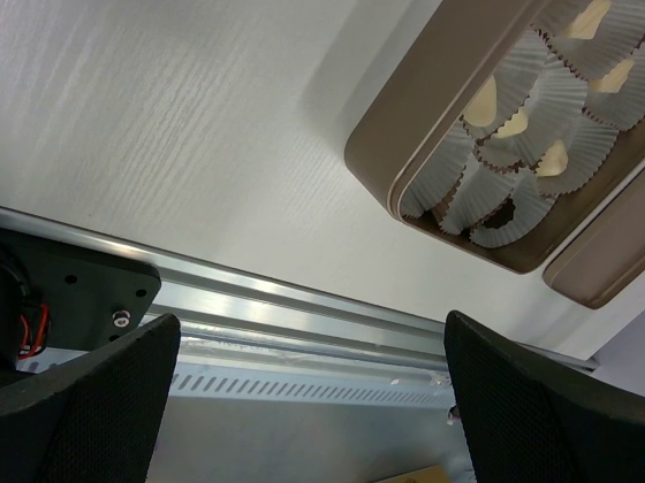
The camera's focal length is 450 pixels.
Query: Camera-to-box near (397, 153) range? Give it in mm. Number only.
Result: 240
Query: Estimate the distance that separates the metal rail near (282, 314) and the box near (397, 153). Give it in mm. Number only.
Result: 168
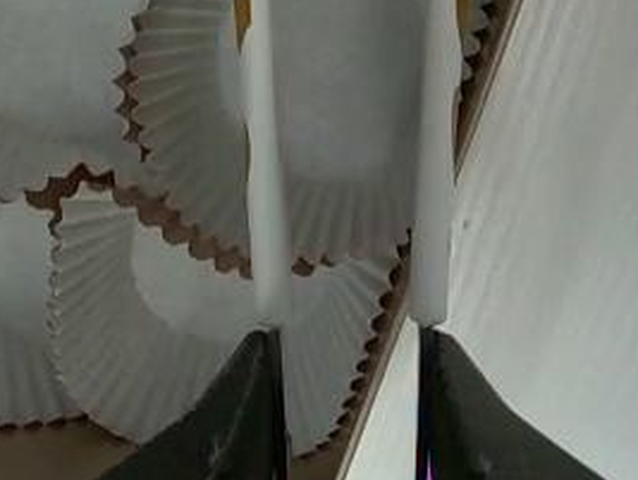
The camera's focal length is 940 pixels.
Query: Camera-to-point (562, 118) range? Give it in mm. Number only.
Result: 213
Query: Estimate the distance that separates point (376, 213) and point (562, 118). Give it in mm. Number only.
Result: 54
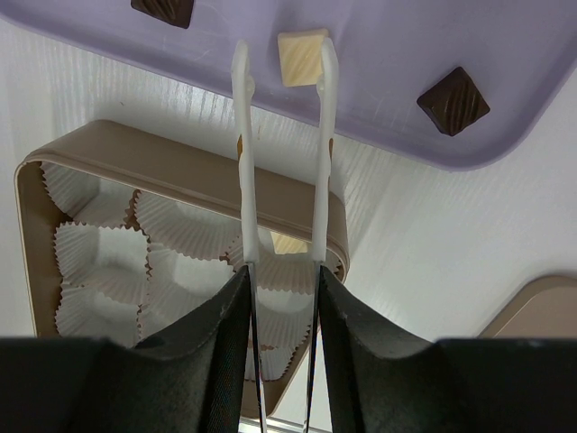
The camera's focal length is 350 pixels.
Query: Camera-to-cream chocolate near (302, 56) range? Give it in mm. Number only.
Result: 177
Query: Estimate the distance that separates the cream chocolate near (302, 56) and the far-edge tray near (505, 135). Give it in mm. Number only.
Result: 123
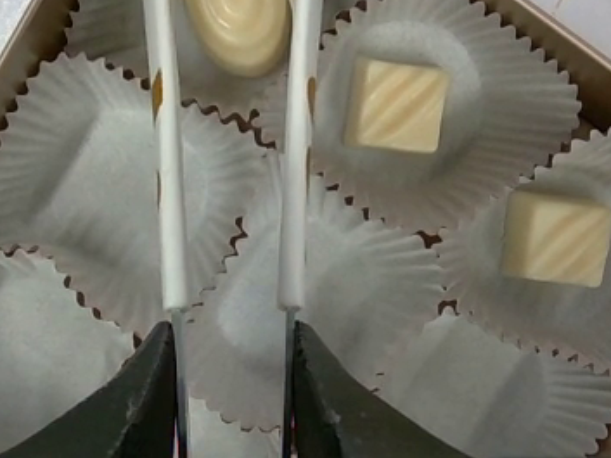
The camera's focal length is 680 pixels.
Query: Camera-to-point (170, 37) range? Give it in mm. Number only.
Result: 145
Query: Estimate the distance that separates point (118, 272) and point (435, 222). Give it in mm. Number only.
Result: 93
